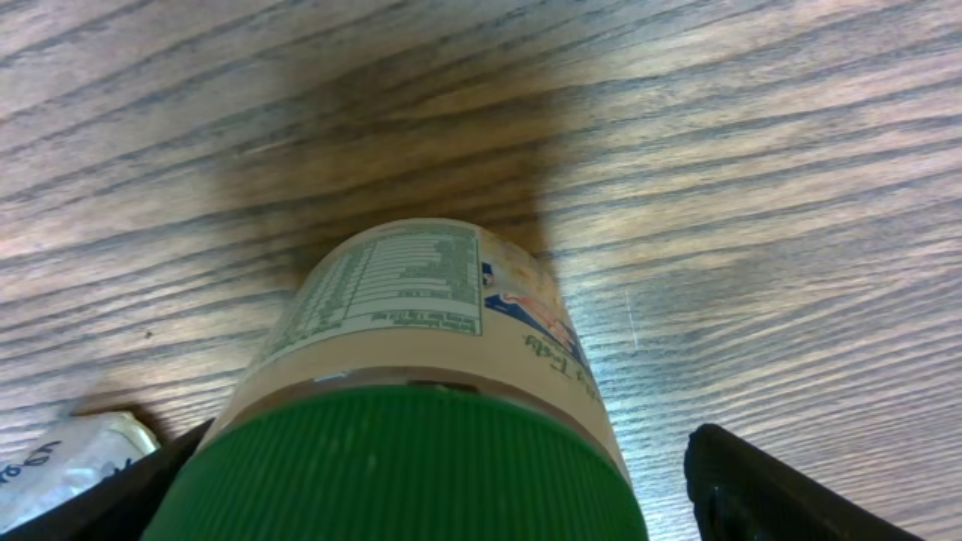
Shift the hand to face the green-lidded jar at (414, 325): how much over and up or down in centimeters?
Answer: Left by 0.9 centimeters and up by 3.5 centimeters
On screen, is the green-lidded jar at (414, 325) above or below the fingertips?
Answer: Above
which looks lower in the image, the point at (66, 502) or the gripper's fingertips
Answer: The point at (66, 502)
